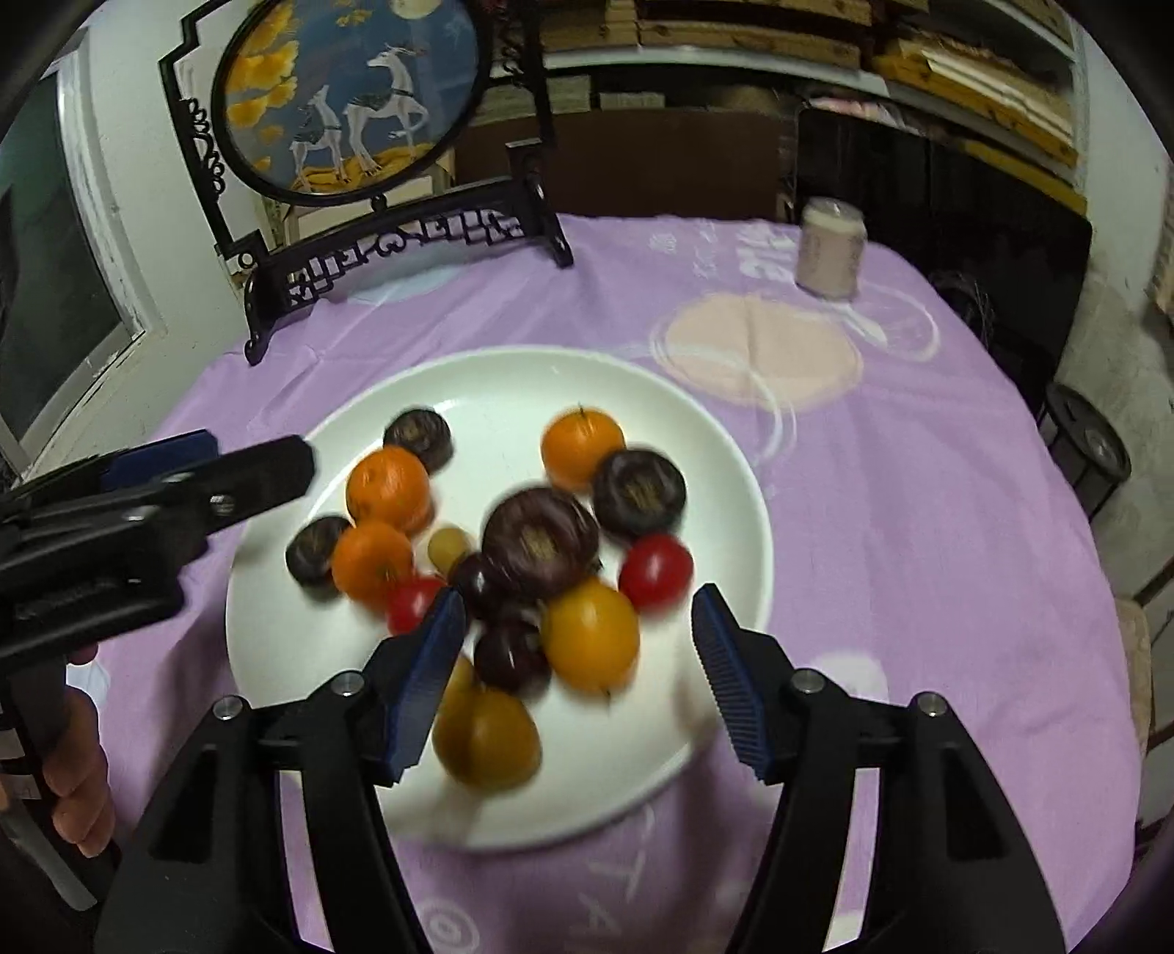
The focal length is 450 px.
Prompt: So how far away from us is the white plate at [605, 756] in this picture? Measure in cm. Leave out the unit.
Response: 13.5

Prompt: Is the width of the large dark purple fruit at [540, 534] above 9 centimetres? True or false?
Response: false

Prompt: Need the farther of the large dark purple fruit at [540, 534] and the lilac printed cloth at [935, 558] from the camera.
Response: lilac printed cloth

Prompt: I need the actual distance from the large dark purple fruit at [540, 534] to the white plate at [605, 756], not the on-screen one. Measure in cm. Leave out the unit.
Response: 8.2

